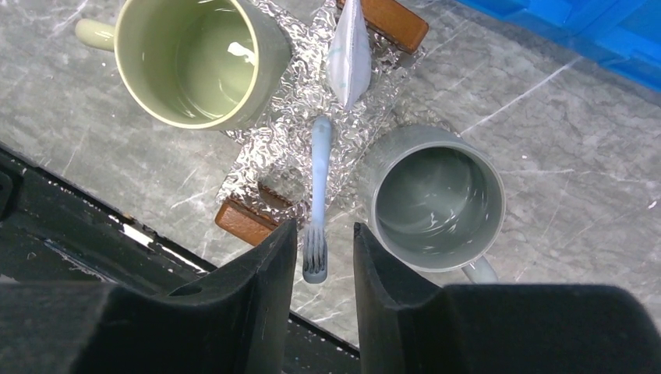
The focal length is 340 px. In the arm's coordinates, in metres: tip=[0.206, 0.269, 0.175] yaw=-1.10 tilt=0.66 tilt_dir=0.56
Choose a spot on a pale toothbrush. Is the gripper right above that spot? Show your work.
Pale toothbrush: at (315, 248)
Where the gripper would land: (323, 227)
Gap right in the image ~ -0.003 m
Gap up in the image ~ -0.006 m
Image right, in the arm's axes = (cos(yaw), sin(yaw)) = (cos(-1.10), sin(-1.10)) = (0.454, -0.891)
Image up, in the arm's axes = (-sin(yaw), cos(yaw)) = (0.891, 0.454)
Move = gap right * image right + gap up * image up = -0.003 * (0.454, -0.891) + (-0.006) * (0.891, 0.454) = (-0.007, 0.000) m
New position = tip + move = (0.206, 0.269) + (-0.007, 0.000) = (0.199, 0.269) m
Length of the move = sqrt((-0.007)**2 + 0.000**2) = 0.007 m
Lined up (within 0.02 m)? 0.007 < 0.02, so yes
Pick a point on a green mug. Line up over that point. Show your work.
Green mug: at (203, 54)
Where the gripper would land: (323, 227)
Gap right in the image ~ -0.119 m
Gap up in the image ~ 0.100 m
Image right, in the arm's axes = (cos(yaw), sin(yaw)) = (cos(-1.10), sin(-1.10)) = (0.454, -0.891)
Image up, in the arm's axes = (-sin(yaw), cos(yaw)) = (0.891, 0.454)
Move = gap right * image right + gap up * image up = -0.119 * (0.454, -0.891) + 0.100 * (0.891, 0.454) = (0.035, 0.151) m
New position = tip + move = (0.206, 0.269) + (0.035, 0.151) = (0.241, 0.420) m
Length of the move = sqrt(0.035**2 + 0.151**2) = 0.155 m
Lined up before the move (within 0.02 m)? 0.155 >= 0.02, so no
